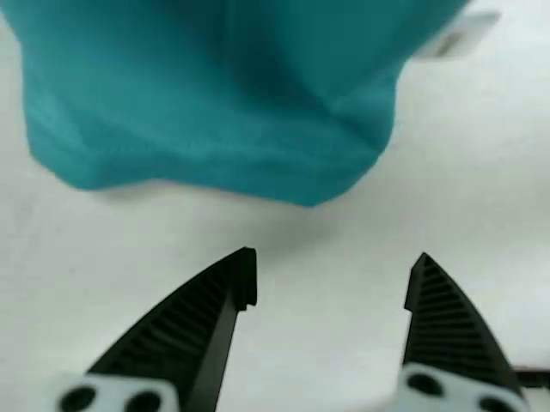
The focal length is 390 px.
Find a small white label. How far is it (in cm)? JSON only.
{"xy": [456, 39], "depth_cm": 12.1}
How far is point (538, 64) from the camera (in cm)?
12.6
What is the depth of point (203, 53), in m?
0.119
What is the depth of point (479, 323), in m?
0.091
